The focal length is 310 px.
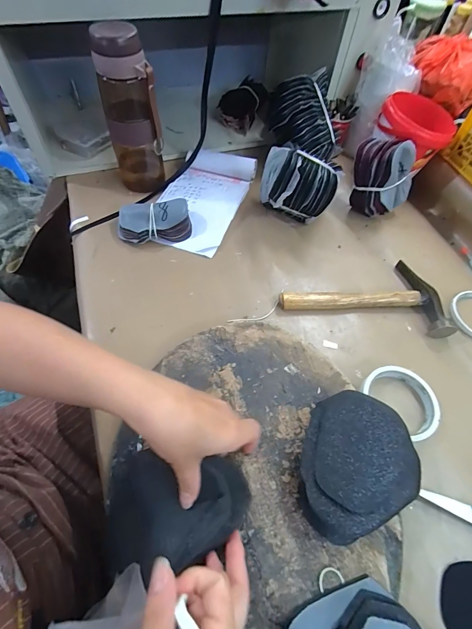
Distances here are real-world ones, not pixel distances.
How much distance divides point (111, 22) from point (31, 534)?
62.1 cm

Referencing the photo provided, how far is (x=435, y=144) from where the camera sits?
0.512m

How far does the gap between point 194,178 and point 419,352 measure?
0.469 metres

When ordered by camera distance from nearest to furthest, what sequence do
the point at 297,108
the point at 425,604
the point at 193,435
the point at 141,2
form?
1. the point at 193,435
2. the point at 425,604
3. the point at 141,2
4. the point at 297,108

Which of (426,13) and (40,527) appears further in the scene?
(426,13)

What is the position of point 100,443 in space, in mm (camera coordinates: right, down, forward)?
(-141, 135, 327)

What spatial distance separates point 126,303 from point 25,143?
1522mm

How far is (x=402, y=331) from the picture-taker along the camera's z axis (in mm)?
445

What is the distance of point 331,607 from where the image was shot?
0.877 ft

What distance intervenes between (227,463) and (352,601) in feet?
0.508

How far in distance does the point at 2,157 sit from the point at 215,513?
1.710 meters

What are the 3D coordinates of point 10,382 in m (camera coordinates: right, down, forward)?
(-0.189, 0.057, 0.264)

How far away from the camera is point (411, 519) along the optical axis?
32.3 centimetres

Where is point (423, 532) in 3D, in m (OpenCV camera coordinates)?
(0.193, 0.224, 0.317)

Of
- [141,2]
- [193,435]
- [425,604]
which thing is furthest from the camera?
[141,2]

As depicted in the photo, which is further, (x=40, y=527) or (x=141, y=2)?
(x=141, y=2)

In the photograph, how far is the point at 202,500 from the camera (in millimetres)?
291

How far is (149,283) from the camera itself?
46.3 cm

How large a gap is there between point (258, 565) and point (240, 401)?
152 millimetres

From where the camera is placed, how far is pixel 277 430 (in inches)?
13.77

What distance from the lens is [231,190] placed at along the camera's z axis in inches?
22.19

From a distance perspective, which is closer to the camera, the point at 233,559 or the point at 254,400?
the point at 233,559

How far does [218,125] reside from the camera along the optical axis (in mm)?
693
